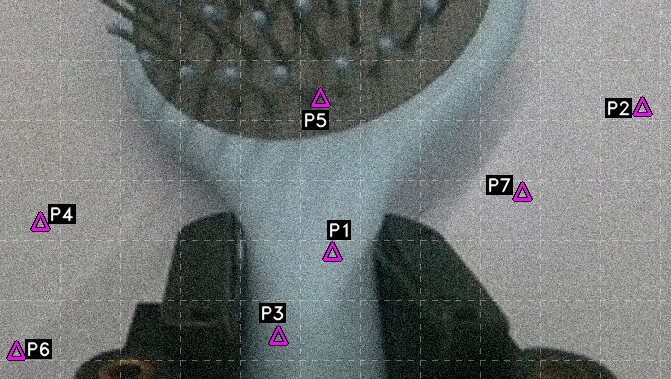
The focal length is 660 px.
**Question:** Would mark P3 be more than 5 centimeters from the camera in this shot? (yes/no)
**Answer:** Yes

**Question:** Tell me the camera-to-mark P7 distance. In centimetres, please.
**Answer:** Approx. 12.9 centimeters

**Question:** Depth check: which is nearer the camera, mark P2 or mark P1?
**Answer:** Mark P1

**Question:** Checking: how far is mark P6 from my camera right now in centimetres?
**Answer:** Approx. 10.6 centimeters

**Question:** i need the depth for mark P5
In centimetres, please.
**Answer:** Approx. 9.8 centimeters

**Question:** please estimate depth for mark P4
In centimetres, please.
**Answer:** Approx. 11.5 centimeters

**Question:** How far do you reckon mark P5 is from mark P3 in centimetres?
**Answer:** Approx. 3.5 centimeters

